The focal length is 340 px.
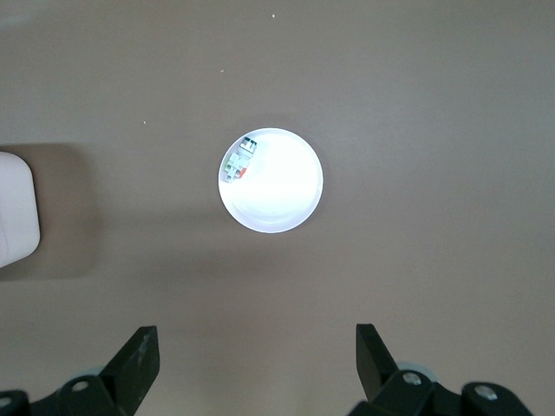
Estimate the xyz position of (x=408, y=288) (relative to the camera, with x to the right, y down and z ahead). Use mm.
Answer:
(238, 146, 620)

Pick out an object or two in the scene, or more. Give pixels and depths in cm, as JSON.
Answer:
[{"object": "pink plate", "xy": [283, 196], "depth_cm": 60.6}]

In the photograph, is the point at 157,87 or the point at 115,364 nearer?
the point at 115,364

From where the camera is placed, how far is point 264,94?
58.9 centimetres

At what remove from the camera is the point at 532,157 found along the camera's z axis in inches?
22.91

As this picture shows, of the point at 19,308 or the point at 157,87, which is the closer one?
the point at 157,87

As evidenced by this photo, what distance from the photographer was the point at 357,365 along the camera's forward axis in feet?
0.479

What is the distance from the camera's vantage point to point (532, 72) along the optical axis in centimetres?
56.5

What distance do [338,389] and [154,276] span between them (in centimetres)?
41.9

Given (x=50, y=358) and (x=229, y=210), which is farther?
(x=50, y=358)

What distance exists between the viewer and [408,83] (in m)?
0.576

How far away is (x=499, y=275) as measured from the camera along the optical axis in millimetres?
610

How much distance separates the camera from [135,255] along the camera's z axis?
2.080ft

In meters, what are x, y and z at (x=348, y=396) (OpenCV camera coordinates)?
(0.134, 0.366, 0.651)

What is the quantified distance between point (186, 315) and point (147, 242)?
0.159 meters

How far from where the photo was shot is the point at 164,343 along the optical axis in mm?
653

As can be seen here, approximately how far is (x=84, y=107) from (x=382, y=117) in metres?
0.536

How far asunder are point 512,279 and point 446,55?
41.8 centimetres
